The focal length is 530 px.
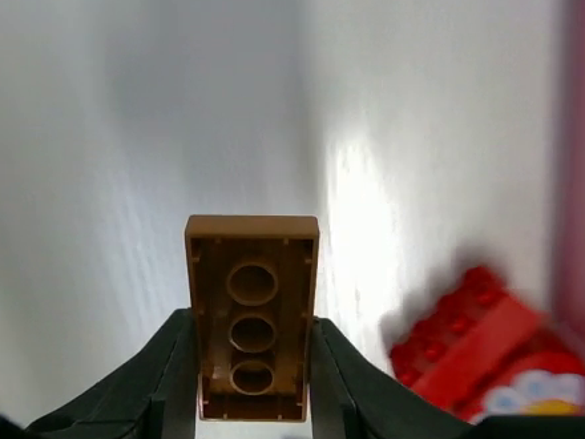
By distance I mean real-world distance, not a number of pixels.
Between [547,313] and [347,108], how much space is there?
0.427 feet

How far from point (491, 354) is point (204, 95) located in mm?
157

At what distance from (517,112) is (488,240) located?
0.054 metres

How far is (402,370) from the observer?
226mm

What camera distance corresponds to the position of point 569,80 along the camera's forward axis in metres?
0.211

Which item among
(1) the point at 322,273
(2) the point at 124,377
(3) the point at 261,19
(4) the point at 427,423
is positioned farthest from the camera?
(1) the point at 322,273

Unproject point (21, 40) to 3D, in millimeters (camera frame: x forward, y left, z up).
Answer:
(206, 108, 71)

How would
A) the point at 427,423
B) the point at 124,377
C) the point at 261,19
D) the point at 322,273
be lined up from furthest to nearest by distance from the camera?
1. the point at 322,273
2. the point at 261,19
3. the point at 124,377
4. the point at 427,423

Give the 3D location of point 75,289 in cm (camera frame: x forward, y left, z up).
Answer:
(23.7, 10.1, -3.2)

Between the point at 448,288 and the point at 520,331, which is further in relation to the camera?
the point at 448,288

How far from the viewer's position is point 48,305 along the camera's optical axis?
23.9cm

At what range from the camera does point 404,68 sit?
21.2 centimetres

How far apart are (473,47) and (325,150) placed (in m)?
0.069

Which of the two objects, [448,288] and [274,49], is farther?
[448,288]

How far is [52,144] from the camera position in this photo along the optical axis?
0.218 meters

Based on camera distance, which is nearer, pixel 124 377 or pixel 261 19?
pixel 124 377

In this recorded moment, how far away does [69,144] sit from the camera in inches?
8.58

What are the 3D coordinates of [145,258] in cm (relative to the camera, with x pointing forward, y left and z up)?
(23.3, 6.6, -1.8)

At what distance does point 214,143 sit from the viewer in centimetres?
21.9

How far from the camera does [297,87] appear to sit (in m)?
0.213

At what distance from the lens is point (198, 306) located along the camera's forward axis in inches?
5.32

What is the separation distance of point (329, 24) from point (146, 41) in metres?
0.072

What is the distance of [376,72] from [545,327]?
0.425 ft
